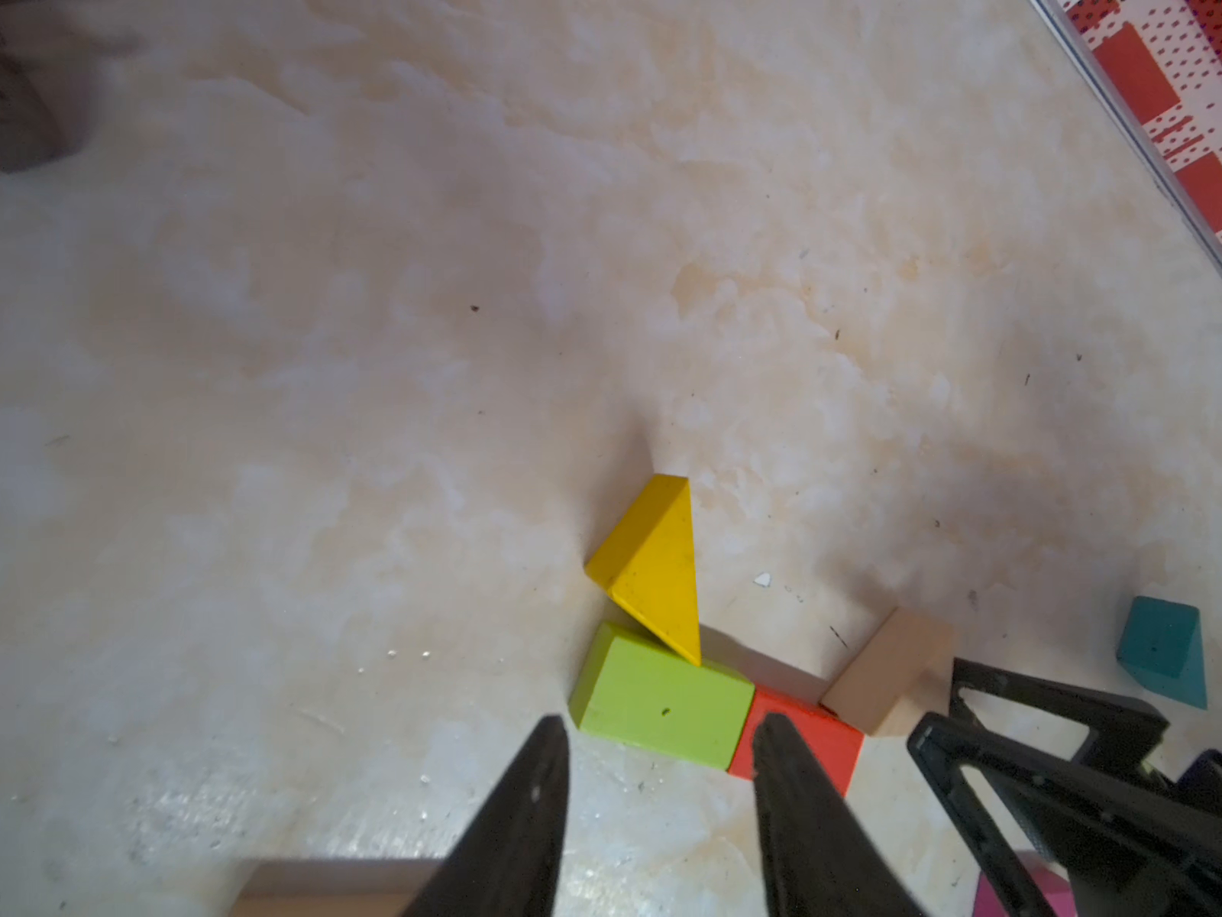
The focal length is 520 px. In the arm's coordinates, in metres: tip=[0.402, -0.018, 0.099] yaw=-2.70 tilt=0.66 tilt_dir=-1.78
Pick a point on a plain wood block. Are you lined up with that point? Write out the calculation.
Plain wood block: pixel (893, 682)
Where the gripper would land if lowered vertically: (552, 623)
Offset right in the image ≈ 0.129 m
Offset up in the image ≈ -0.031 m
Image right, in the arm's axes = (cos(yaw), sin(yaw)) = (cos(-2.70), sin(-2.70)) = (-0.904, -0.427)
Image up, in the arm's axes = (-sin(yaw), cos(yaw)) = (0.427, -0.904)
Move = offset right × image right + offset up × image up = 0.129 × (-0.904, -0.427) + (-0.031) × (0.427, -0.904) = (-0.130, -0.027) m
Target = tip + move = (0.402, -0.018) + (-0.130, -0.027) = (0.272, -0.045) m
Length of the move = √((-0.130)² + (-0.027)²) = 0.133 m
Lined up (within 0.02 m)? 0.133 ≥ 0.02, so no
